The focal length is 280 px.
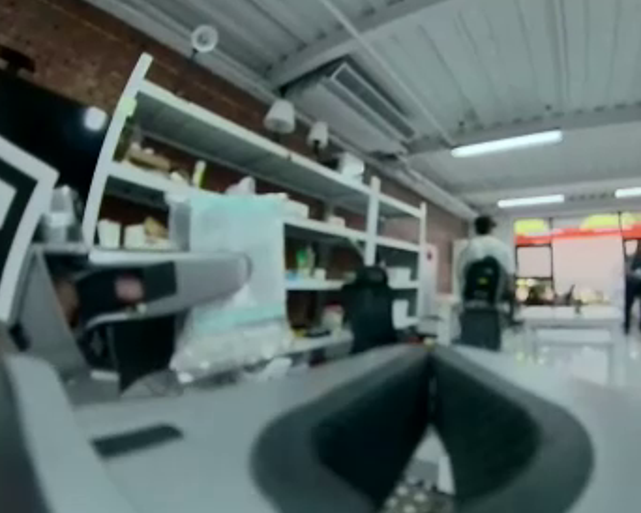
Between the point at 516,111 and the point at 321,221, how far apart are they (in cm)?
248.0

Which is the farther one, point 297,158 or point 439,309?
point 439,309

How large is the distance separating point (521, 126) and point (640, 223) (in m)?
4.436

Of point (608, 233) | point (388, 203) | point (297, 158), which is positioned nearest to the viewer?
point (297, 158)

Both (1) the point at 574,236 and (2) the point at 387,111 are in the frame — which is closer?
(2) the point at 387,111

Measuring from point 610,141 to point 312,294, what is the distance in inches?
163.57

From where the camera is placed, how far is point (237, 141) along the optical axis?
179.8 centimetres

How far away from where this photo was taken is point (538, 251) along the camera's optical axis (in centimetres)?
500.5

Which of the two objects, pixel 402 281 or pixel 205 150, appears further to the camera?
pixel 402 281

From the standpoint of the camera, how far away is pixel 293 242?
2.776 meters

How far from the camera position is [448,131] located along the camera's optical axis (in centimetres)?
305.1

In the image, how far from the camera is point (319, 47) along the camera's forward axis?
1.967 meters

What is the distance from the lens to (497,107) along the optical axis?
2.299 metres

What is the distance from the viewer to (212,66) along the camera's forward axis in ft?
7.077

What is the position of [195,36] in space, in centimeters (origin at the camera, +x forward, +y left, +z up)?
(145.7, 85.6, 123.6)

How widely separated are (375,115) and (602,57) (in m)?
2.216

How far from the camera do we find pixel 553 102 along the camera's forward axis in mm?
1903

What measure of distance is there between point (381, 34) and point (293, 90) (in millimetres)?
1065

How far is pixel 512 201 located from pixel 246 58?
4800 millimetres

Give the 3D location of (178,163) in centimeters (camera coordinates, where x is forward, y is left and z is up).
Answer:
(216.2, 111.4, 65.7)

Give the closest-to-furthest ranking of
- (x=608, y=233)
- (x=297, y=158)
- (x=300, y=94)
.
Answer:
1. (x=297, y=158)
2. (x=300, y=94)
3. (x=608, y=233)

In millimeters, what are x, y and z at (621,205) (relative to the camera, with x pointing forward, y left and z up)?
(3428, -5902, 841)

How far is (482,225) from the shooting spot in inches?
84.31
